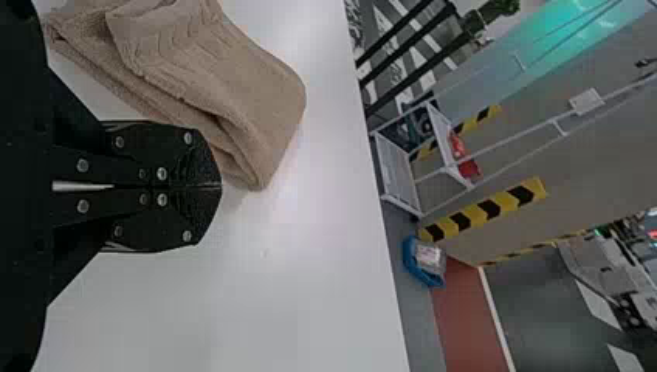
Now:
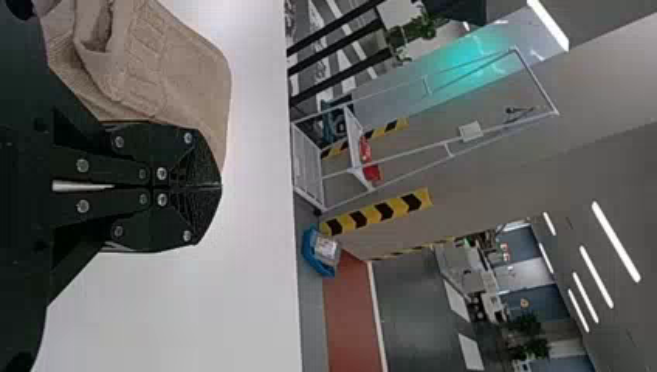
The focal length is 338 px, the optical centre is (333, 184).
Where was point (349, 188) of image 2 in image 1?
[445, 189]
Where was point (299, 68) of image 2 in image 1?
[374, 75]
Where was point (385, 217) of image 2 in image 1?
[491, 216]
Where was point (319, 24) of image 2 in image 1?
[388, 27]
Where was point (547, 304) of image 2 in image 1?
out of view
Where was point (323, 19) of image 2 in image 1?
[391, 22]
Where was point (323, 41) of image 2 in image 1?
[393, 43]
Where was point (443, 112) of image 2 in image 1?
[545, 86]
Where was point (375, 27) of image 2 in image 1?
[446, 14]
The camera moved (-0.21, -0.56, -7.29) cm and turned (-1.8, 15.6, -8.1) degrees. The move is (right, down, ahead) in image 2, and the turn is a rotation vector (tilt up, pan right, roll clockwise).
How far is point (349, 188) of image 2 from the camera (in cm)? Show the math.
Same point in image 1: (445, 189)
Lens distortion: small
Without the rotation = (445, 189) rotated by (1.8, -15.6, 8.1) degrees = (348, 187)
Shift in x = 348 - 349 = -1 px, too small to triangulate
Depth ~ 242.0 cm
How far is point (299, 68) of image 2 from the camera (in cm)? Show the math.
Same point in image 1: (374, 75)
Lens distortion: small
Without the rotation = (374, 75) rotated by (1.8, -15.6, 8.1) degrees = (298, 64)
Shift in y = 64 - 68 = -4 px, too small to triangulate
Depth ~ 252.0 cm
